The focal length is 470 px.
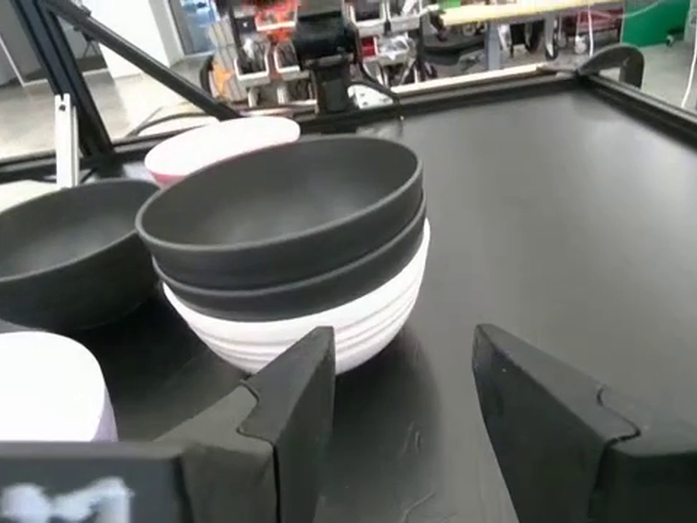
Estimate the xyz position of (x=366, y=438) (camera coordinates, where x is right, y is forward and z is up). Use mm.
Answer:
(10, 243, -92)

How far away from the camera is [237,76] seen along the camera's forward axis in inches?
101.07

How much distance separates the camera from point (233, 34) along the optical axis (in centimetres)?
254.5

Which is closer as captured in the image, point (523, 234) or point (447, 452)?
point (447, 452)

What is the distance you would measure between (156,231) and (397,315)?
13.6cm

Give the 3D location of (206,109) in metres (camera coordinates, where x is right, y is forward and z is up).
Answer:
(-0.209, 0.699, 0.225)

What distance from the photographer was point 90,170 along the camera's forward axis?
703 mm

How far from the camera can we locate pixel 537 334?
284 mm

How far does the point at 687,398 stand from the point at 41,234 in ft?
1.528

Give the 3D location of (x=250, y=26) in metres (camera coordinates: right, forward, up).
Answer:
(-0.528, 2.539, 1.265)

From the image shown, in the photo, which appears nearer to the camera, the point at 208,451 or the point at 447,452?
the point at 208,451

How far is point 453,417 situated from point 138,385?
0.199 meters

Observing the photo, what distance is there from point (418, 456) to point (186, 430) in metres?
0.192

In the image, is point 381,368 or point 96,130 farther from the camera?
point 96,130

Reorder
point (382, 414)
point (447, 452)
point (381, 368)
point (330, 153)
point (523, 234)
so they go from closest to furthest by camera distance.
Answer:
point (447, 452)
point (382, 414)
point (381, 368)
point (330, 153)
point (523, 234)

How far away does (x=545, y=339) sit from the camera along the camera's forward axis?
281 mm

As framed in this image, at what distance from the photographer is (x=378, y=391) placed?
0.878 feet

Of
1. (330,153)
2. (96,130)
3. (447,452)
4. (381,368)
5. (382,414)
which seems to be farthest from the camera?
(96,130)

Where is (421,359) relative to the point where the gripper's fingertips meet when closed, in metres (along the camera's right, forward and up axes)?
(0.032, 0.175, -0.040)

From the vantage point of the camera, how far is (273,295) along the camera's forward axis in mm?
199

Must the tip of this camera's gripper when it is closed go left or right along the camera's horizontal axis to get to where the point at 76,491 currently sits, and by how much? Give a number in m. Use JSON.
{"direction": "left", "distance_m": 0.034}

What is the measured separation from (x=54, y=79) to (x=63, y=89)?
0.016 meters

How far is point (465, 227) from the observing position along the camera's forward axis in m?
0.405

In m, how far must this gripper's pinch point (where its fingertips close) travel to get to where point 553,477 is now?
0.045

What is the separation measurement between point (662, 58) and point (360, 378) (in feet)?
14.930

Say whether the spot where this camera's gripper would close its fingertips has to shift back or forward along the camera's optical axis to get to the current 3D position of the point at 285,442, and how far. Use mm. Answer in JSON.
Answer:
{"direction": "back", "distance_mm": 46}

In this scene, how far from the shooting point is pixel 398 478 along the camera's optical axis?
0.222 m
